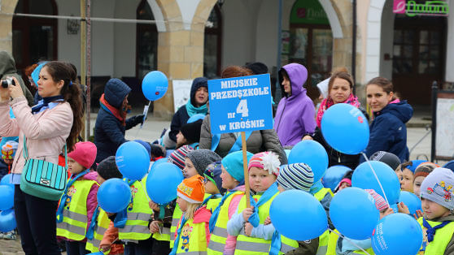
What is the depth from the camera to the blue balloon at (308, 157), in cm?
1201.3
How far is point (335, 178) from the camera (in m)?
13.39
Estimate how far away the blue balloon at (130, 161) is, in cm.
1369.2
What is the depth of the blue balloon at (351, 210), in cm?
953.0
